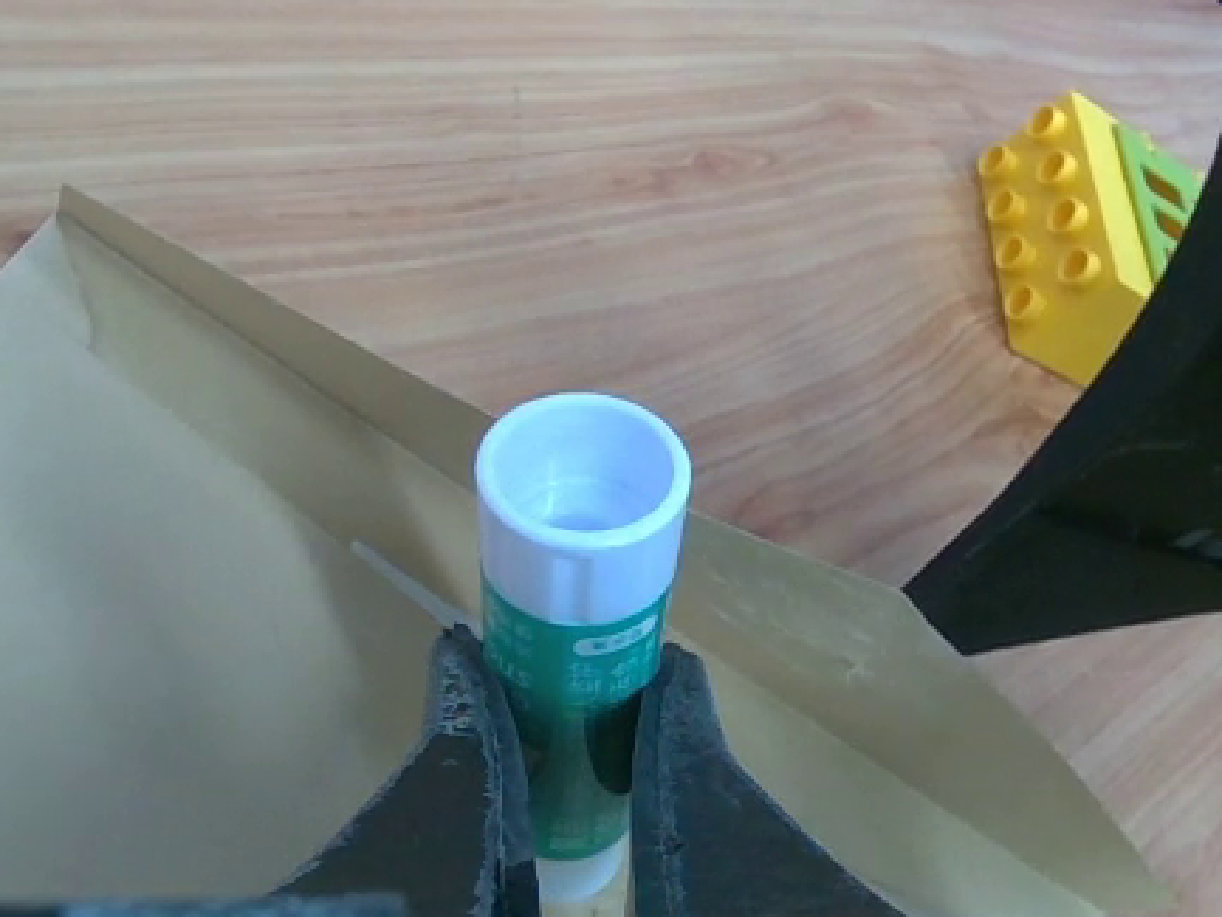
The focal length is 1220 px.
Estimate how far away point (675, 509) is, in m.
0.109
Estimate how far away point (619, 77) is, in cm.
25.6
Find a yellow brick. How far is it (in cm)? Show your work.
Position in the image: (1068, 252)
Opposite edges: (990, 258), (1136, 226)
Size in pixels = √((1136 − 990)² + (258 − 226)²) = 149 px
True size ≈ 3.5 cm
Distance from the camera = focal length × true size / size in pixels = 1220 × 3.5 / 149 = 28.7 cm
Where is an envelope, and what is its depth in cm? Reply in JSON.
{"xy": [38, 675], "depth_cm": 14.4}
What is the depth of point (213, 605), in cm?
16.0
